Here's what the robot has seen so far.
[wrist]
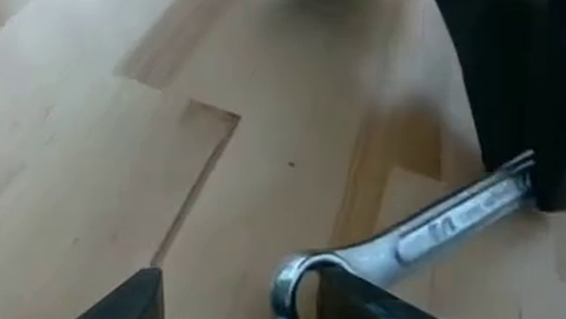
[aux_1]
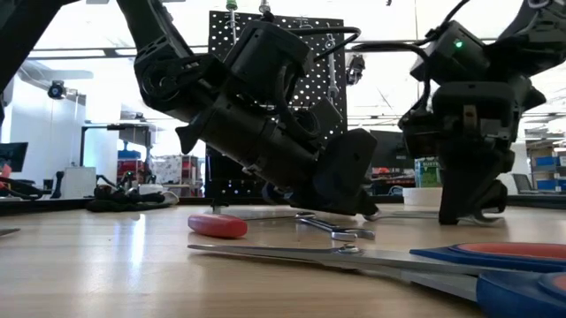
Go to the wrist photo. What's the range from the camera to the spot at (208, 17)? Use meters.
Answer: approximately 0.187 metres
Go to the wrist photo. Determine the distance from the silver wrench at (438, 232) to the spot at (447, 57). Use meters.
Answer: approximately 0.088 metres
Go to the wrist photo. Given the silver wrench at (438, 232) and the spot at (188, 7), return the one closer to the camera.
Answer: the silver wrench at (438, 232)
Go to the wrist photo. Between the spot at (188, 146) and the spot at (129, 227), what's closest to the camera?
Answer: the spot at (129, 227)
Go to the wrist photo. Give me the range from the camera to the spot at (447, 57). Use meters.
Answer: approximately 0.200 metres
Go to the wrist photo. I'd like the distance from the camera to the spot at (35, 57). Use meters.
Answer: approximately 0.157 metres
